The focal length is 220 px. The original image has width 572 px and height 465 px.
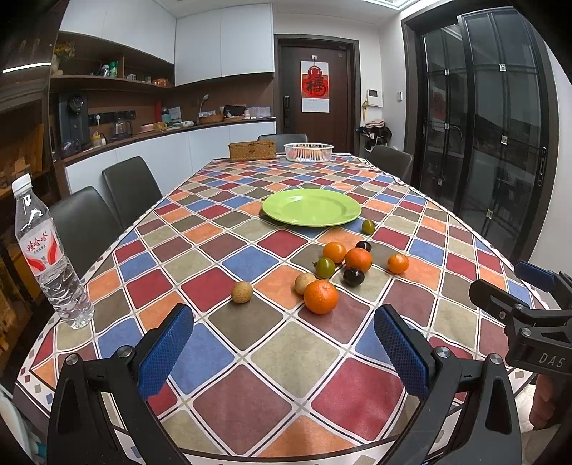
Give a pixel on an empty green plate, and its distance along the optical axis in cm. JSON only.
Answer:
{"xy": [311, 207], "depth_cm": 50.3}

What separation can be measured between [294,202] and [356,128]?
2.231 m

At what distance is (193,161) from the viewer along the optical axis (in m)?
2.030

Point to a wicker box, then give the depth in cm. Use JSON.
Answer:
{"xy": [252, 150], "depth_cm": 108.9}

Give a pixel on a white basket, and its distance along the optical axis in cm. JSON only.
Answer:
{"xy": [308, 151], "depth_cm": 97.5}

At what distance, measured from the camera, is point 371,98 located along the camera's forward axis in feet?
6.518

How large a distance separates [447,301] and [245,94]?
247.9 centimetres

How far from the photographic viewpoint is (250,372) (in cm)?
18.1

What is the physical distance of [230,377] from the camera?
177mm

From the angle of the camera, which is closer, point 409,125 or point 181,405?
point 181,405

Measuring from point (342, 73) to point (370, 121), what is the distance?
0.710 m

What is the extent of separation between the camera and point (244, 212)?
1.643 ft

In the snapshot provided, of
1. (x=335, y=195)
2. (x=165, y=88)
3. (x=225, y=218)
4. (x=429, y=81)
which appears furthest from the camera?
(x=165, y=88)

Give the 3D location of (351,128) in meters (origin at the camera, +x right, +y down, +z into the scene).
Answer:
(0.814, -1.365, 2.290)

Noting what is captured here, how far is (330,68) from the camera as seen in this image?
1.955 m

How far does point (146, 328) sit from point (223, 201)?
41.8cm

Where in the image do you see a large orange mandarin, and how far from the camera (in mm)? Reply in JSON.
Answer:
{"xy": [321, 297], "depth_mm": 229}

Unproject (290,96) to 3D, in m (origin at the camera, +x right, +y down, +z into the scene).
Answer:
(0.077, -1.698, 2.140)

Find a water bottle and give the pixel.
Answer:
[47, 258]

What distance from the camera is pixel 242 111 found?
1.986 meters

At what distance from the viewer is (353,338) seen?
21.1cm

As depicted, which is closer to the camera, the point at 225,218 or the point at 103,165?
the point at 225,218
